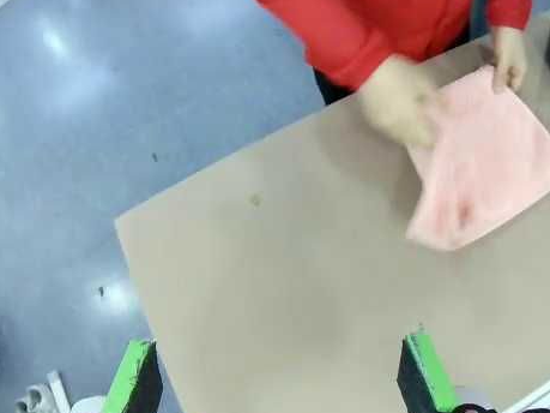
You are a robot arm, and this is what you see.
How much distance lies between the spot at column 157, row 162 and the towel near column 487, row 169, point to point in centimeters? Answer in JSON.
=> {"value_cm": 146.6}
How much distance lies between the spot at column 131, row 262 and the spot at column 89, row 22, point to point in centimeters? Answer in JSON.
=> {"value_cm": 213.2}
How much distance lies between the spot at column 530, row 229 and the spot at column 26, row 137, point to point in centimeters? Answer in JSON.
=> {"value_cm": 232.4}
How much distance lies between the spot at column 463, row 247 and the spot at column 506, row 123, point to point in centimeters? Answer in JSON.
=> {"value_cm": 24.0}
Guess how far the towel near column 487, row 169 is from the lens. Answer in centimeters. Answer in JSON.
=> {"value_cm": 66.5}
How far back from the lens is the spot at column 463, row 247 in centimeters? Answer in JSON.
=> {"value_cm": 65.0}
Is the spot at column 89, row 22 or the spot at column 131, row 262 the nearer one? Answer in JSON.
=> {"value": "spot at column 131, row 262"}
